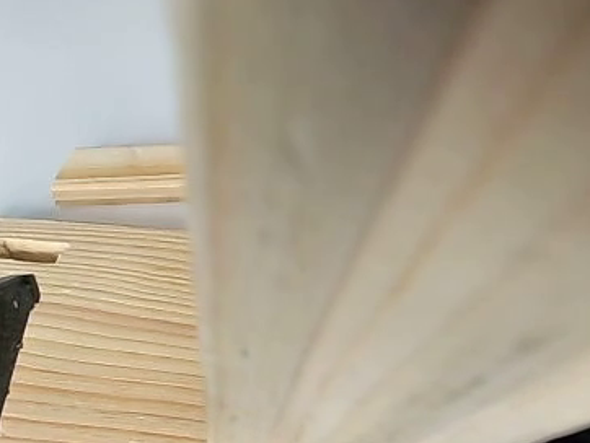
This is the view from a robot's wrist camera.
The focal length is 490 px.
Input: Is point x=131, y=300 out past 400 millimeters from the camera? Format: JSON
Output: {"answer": false}
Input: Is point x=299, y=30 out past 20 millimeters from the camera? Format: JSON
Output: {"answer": true}
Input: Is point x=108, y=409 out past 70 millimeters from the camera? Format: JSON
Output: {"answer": true}
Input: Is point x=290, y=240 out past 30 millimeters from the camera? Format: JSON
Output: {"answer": true}
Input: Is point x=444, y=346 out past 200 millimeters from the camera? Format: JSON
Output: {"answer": false}
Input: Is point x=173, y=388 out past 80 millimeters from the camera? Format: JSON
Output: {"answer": true}
